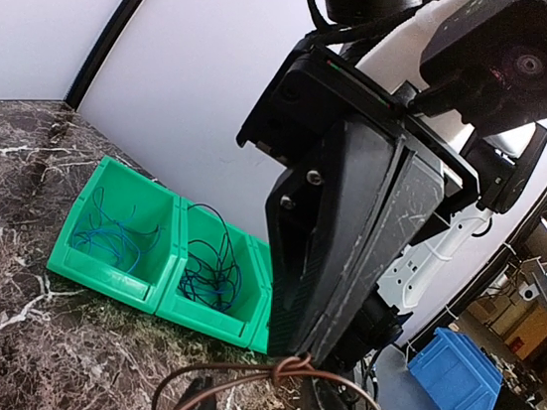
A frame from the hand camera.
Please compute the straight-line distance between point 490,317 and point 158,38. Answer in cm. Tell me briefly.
Looks like 487 centimetres.

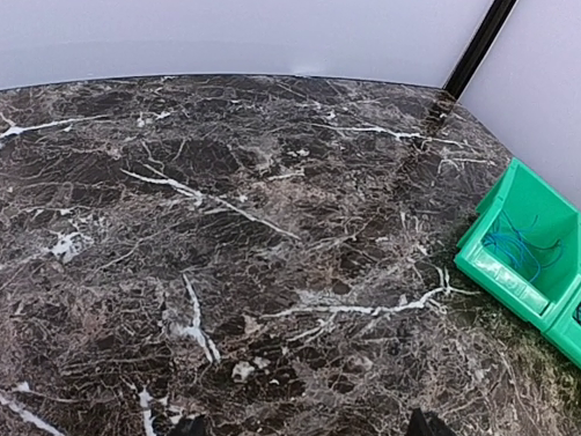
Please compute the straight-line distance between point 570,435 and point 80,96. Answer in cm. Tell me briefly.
Looks like 62 centimetres.

